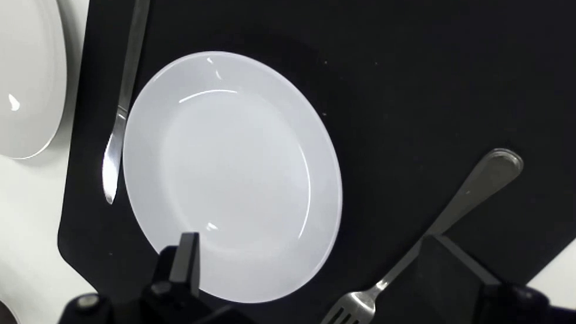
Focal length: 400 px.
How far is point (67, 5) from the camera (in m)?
0.352
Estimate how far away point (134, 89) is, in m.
0.339
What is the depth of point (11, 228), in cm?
53.9
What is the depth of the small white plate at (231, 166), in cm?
30.0
